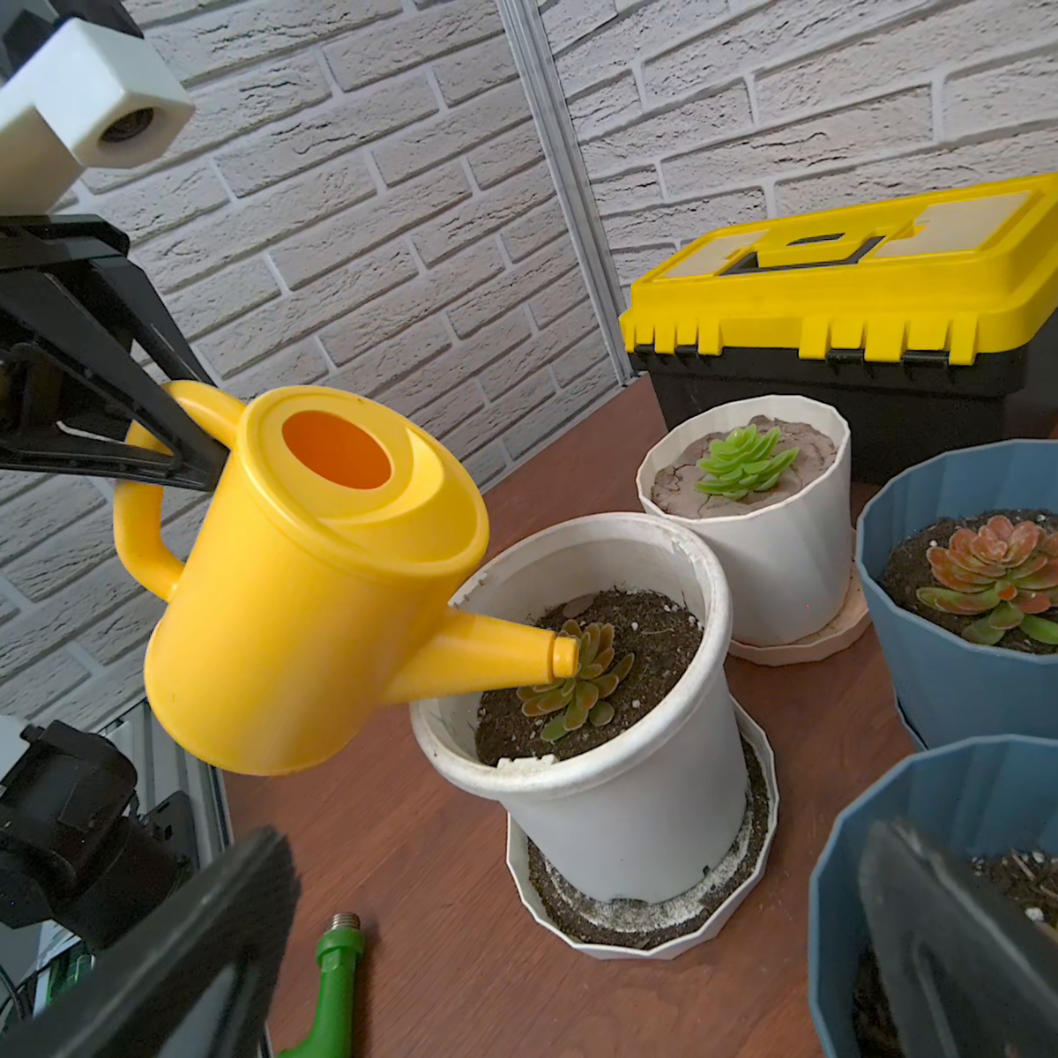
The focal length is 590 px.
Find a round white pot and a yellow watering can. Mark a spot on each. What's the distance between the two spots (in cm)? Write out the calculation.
Round white pot: pixel (644, 805), depth ≈ 26.3 cm
Yellow watering can: pixel (308, 586), depth ≈ 18.2 cm
Difference across the image ≈ 14.9 cm
Depth difference = 26.3 − 18.2 = 8.1 cm
Straight-line distance = √(difference across the image² + depth difference²) = √(14.9² + 8.1²) = 17.0 cm
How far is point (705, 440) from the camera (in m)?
0.449
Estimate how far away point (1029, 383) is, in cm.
40.3
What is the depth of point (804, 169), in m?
0.593
